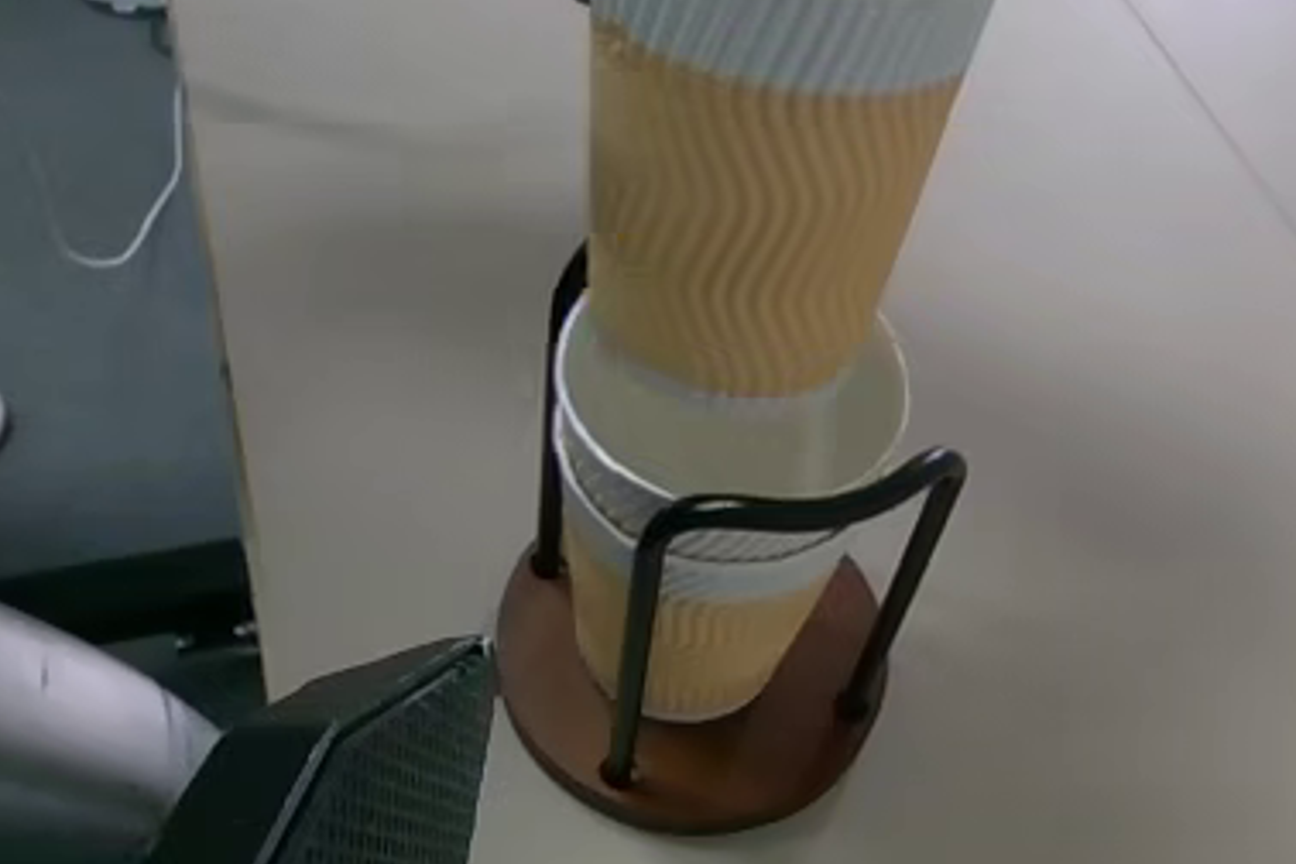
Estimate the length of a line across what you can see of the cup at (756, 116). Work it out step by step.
Real size ≈ 5.5 cm
Edge pixels: (594, 116), (944, 116)
Size in the image = 944 − 594 = 350 px
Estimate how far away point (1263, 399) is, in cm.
47.4
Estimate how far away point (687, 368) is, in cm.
24.3
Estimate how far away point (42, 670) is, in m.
0.469
